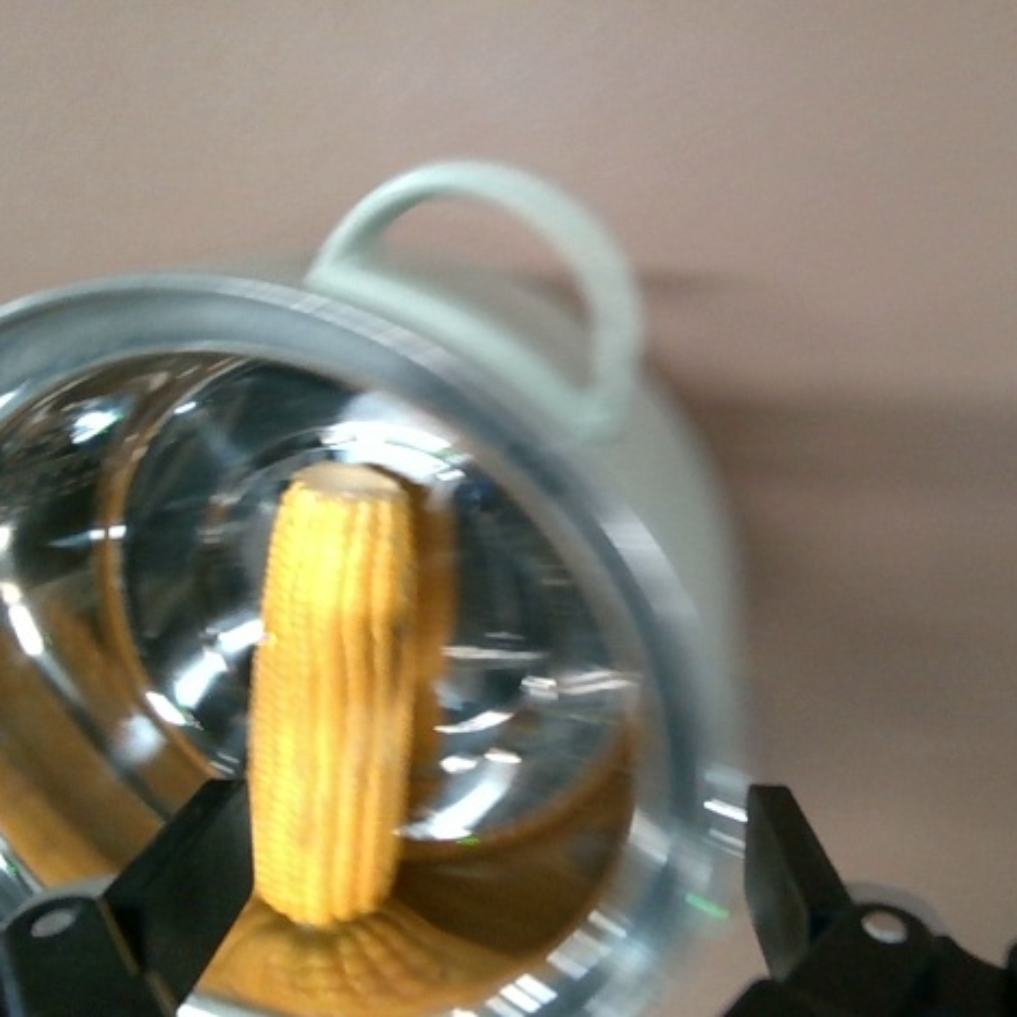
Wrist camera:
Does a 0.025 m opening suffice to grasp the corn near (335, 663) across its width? No.
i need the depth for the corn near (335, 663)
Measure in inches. 9.2 in.
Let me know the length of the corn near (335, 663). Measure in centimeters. 13.3 cm.
